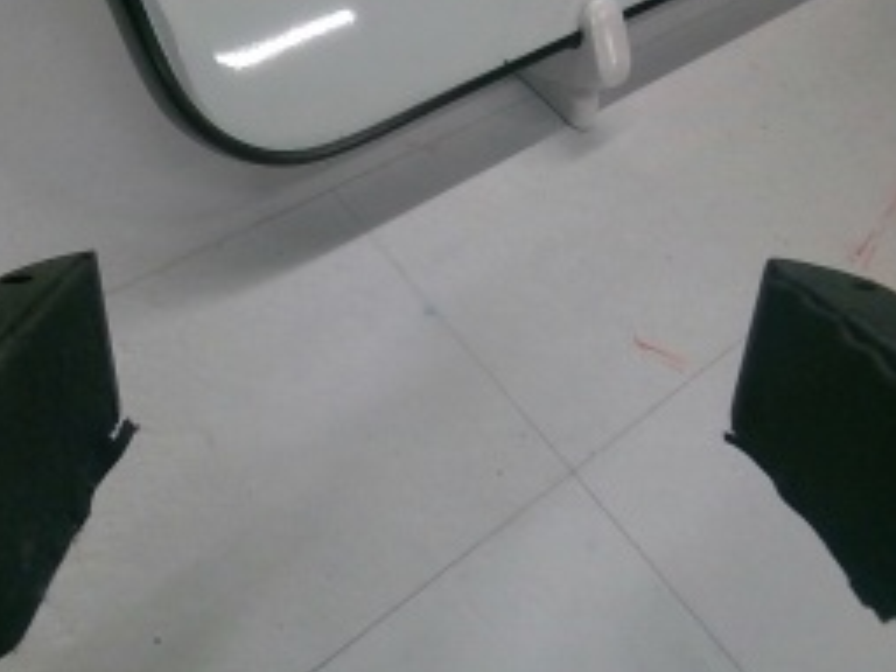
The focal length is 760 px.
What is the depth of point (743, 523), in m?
0.169
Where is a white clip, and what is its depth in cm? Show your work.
Pixel: (586, 71)
Endpoints: (550, 106), (625, 27)
Size in the image = sqrt((625 - 550)^2 + (106 - 27)^2) = 109 px
Physical size ≈ 2.9 cm
Depth = focal length * physical size / size in the image = 760 * 2.9 / 109 = 20.2 cm
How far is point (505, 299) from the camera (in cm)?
18.9
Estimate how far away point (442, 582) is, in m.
0.152
